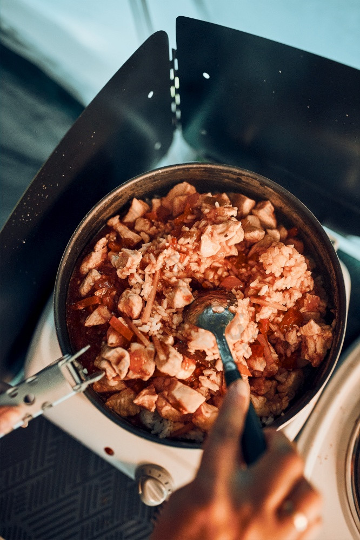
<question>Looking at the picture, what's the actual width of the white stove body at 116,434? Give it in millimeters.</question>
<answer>251 millimeters.</answer>
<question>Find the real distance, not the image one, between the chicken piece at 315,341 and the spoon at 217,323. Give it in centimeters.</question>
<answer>7.3 centimeters.</answer>
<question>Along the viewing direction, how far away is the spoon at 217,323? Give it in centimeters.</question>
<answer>31.7 centimeters.</answer>
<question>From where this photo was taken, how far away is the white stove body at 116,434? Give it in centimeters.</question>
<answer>37.0 centimeters.</answer>
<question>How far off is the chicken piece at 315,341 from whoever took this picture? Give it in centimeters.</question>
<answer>32.4 centimeters.</answer>
